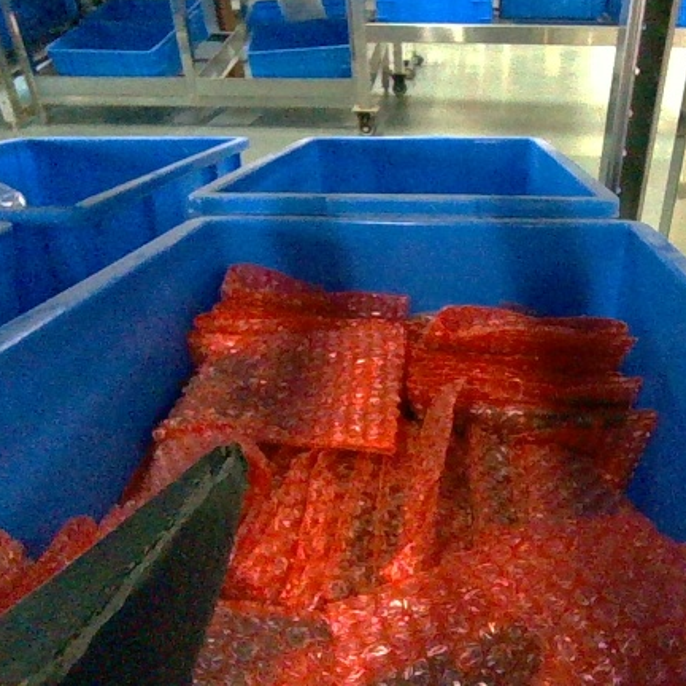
> Measure the gap from the fingertips to the large blue bin at 64,393. Give it in mm.
280 mm.
